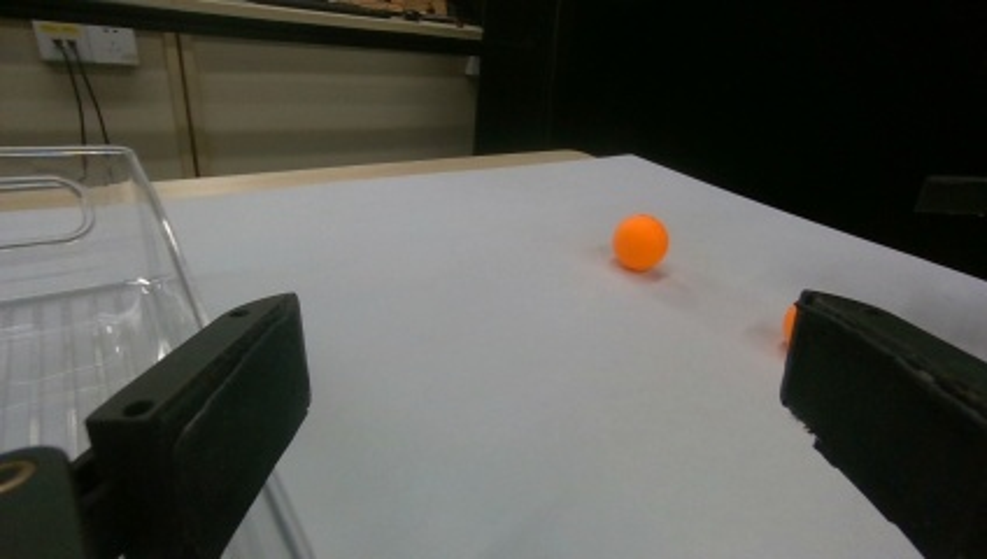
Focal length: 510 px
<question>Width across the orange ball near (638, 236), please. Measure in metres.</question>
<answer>0.039</answer>
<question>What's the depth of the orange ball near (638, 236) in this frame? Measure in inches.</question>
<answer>14.0</answer>
